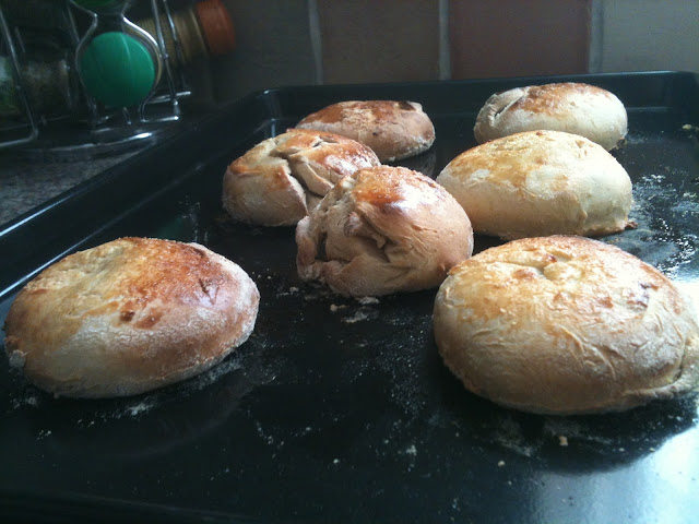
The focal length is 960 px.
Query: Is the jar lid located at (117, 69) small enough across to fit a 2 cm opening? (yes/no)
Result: no
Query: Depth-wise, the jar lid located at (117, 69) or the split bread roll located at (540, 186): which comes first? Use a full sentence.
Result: Comparing how far the jar lid located at (117, 69) and the split bread roll located at (540, 186) are from the camera, the nearer is the split bread roll.
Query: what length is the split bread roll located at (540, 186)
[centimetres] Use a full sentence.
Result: At its longest, the split bread roll located at (540, 186) measures roughly 8.8 cm.
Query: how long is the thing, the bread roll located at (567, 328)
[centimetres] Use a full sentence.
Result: Judging from the image, the bread roll located at (567, 328) is about 9.5 cm long.
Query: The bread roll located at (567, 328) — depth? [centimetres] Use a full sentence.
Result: The estimated depth of the bread roll located at (567, 328) from the camera is 33.7 cm.
